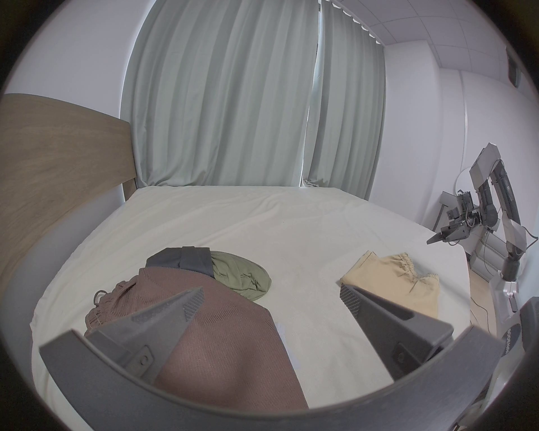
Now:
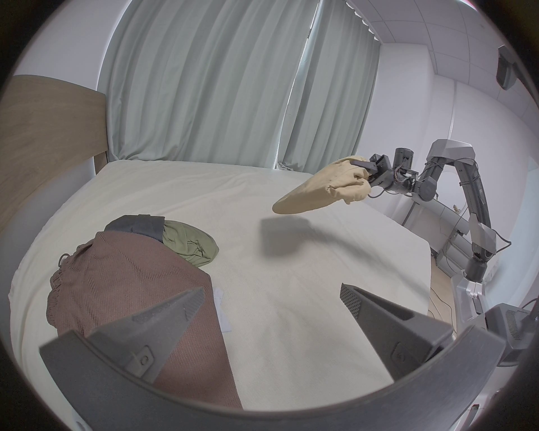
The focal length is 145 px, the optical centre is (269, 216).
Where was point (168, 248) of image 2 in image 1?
[221, 284]
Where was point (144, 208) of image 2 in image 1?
[183, 238]
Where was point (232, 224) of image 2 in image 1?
[278, 251]
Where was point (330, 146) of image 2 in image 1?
[353, 157]
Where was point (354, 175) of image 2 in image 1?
moved
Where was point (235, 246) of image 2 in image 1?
[286, 275]
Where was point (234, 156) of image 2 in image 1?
[260, 177]
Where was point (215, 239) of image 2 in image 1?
[266, 270]
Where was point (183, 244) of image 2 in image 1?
[236, 279]
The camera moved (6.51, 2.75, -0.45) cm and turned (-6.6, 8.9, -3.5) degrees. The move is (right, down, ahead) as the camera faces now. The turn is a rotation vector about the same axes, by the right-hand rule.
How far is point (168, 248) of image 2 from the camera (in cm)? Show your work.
Same point in image 1: (221, 284)
Lens distortion: too large to triangulate
Depth by eye ≈ 24.5 cm
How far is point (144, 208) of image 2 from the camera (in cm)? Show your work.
Same point in image 1: (183, 238)
Lens distortion: too large to triangulate
Depth by eye ≈ 36.3 cm
